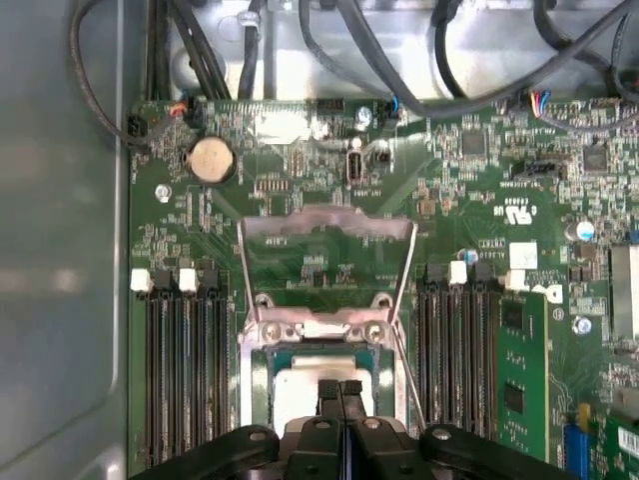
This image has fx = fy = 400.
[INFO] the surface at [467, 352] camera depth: 17.9cm
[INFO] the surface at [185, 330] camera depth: 18.0cm
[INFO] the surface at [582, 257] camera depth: 18.1cm
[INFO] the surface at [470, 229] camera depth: 18.5cm
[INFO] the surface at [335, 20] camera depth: 20.2cm
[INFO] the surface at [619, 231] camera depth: 18.5cm
